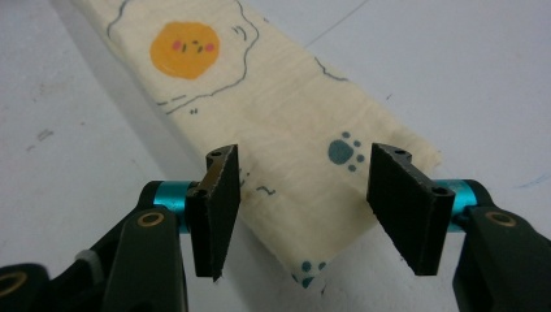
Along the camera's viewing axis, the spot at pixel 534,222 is 12 cm out.
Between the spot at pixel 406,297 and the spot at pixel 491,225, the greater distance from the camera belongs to the spot at pixel 406,297.
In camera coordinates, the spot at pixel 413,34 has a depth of 16 cm.
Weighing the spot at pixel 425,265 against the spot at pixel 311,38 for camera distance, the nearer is the spot at pixel 425,265.
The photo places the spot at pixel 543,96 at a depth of 14 cm.
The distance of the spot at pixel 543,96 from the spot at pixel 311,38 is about 12 cm.
